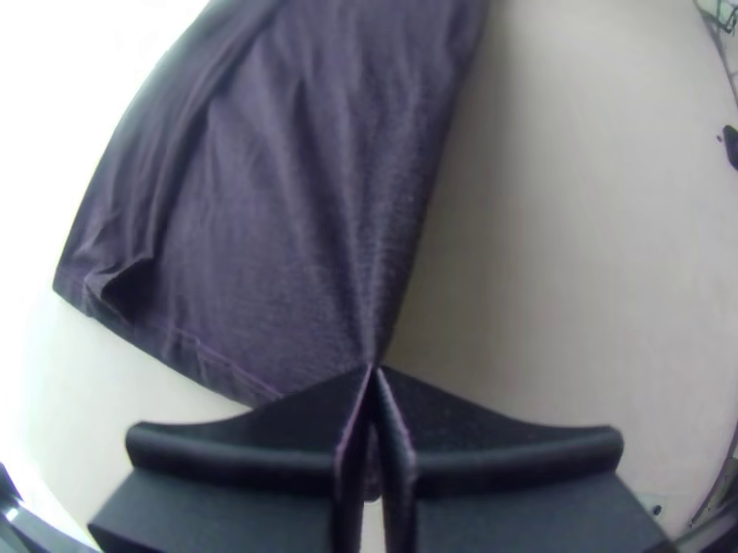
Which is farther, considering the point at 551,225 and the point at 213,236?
the point at 213,236

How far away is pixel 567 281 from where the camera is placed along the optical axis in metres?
0.183

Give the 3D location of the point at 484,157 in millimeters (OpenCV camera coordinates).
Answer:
(74, -77, 209)

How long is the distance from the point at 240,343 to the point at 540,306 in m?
0.184

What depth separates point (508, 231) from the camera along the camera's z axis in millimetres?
196

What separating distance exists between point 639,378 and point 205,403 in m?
0.280

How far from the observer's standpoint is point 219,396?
0.690 feet

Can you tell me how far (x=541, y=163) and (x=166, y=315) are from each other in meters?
0.284

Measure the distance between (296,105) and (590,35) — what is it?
267 mm

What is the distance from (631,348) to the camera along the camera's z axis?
165mm

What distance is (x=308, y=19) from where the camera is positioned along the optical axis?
268 millimetres

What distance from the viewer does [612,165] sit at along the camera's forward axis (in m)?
0.189

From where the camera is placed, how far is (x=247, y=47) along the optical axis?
0.278 meters

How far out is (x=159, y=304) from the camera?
23.7 centimetres

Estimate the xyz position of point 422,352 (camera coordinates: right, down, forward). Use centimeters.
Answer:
(3.0, 4.2, 19.2)

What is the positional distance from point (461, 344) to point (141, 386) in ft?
0.784

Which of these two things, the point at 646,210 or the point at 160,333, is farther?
the point at 160,333

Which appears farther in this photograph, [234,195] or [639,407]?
[234,195]

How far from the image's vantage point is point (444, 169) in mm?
213

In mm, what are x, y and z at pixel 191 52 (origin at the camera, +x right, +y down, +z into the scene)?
(-199, -252, 301)

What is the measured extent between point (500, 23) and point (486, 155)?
5.83 inches
